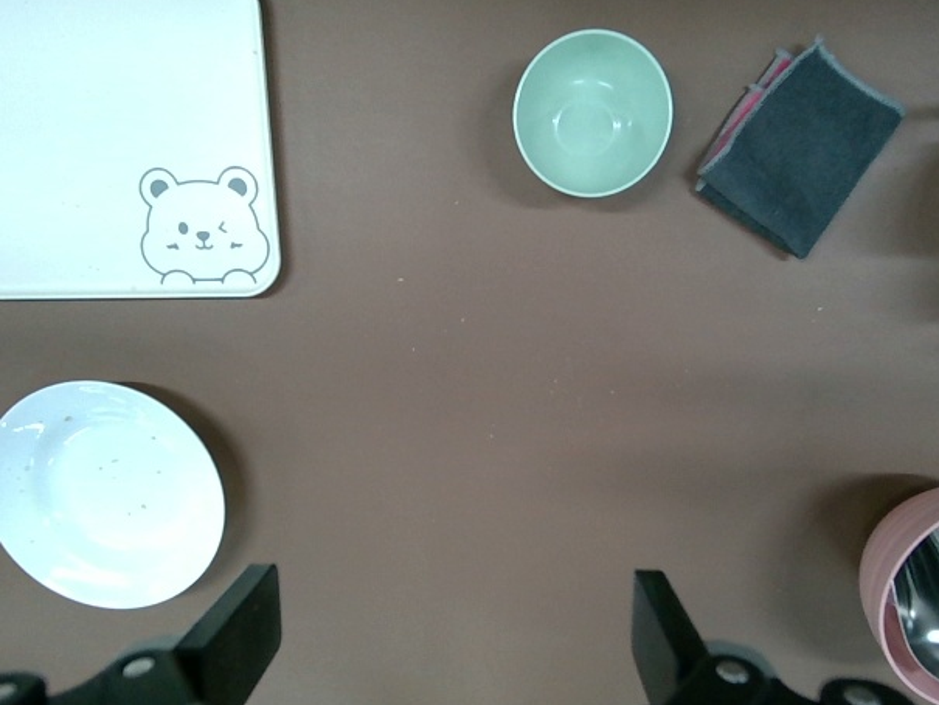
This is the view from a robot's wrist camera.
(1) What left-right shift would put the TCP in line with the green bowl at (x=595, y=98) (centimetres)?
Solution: right 9.1
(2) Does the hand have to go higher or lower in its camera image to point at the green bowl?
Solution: up
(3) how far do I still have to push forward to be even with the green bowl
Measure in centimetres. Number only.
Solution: 35.1
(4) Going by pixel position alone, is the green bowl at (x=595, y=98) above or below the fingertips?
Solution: above
